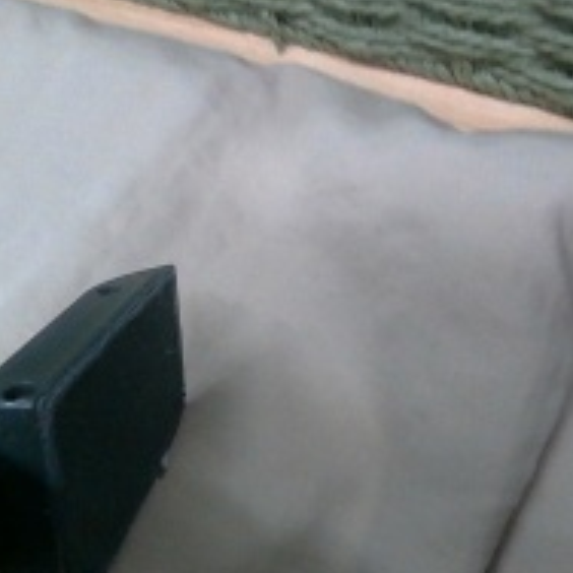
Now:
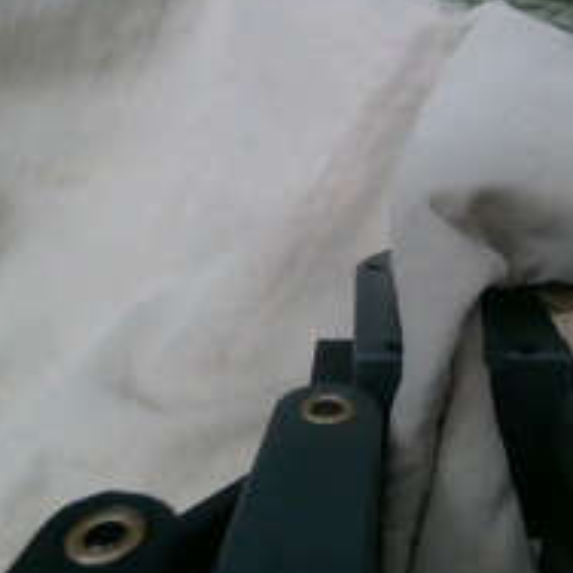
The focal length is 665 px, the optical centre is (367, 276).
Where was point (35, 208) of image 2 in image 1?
out of view
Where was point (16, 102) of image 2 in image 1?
out of view
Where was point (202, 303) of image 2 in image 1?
out of view
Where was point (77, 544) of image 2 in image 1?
on the gripper
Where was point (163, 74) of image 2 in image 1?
out of view
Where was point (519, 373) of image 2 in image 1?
on the gripper
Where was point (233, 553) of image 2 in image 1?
on the gripper
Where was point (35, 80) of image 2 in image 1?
out of view
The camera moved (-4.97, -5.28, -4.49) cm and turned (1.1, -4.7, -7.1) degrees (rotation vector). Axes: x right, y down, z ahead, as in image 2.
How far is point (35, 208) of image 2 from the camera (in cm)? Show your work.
Same point in image 1: out of view, so can't triangulate
Depth by eye ≈ 15.6 cm
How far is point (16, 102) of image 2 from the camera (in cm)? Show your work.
Same point in image 1: out of view, so can't triangulate
Depth by eye ≈ 15.6 cm
